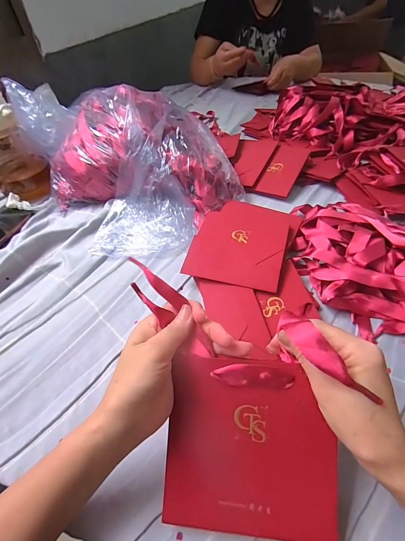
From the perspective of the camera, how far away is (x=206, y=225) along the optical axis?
1.483 feet

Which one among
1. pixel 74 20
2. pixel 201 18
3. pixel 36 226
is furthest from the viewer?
pixel 201 18

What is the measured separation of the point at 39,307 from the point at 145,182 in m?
0.273

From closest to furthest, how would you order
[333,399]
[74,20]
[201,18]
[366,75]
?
[333,399]
[74,20]
[201,18]
[366,75]

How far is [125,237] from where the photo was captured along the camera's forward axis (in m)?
0.487

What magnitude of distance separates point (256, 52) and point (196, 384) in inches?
50.03

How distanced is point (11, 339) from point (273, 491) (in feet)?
1.190

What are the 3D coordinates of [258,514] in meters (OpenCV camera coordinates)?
(0.045, 0.199, 0.221)

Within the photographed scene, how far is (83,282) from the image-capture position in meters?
0.431

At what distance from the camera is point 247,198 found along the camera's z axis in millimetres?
556

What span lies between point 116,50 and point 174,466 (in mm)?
1266

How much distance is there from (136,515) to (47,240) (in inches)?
16.66

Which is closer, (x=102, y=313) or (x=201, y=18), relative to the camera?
(x=102, y=313)

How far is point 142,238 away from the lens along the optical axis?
483mm

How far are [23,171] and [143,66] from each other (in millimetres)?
752

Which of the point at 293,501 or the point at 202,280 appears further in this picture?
the point at 202,280

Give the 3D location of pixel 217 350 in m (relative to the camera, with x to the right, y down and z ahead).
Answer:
(0.013, 0.071, 0.239)

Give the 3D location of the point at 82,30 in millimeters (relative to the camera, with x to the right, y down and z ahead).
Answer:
(-397, -791, 894)

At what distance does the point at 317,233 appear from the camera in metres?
0.414

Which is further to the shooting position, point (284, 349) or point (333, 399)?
point (284, 349)

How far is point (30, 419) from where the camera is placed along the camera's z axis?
30.1 cm

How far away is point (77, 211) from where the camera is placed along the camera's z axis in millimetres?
562

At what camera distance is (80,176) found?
530 mm
